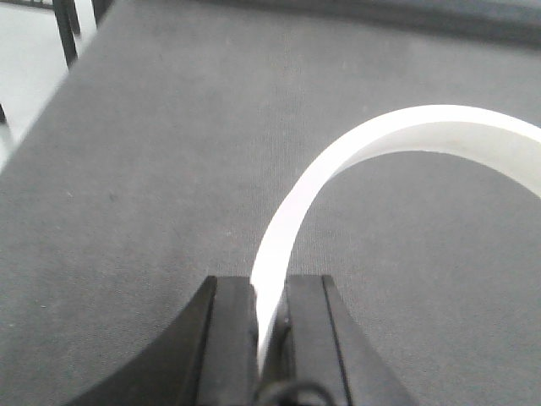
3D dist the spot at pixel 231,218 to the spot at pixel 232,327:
14 in
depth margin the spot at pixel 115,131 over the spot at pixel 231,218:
3 in
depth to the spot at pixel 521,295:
17 in
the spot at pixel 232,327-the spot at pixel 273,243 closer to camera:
the spot at pixel 232,327
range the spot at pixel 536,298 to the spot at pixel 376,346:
8 in
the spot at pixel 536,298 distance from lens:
17 in
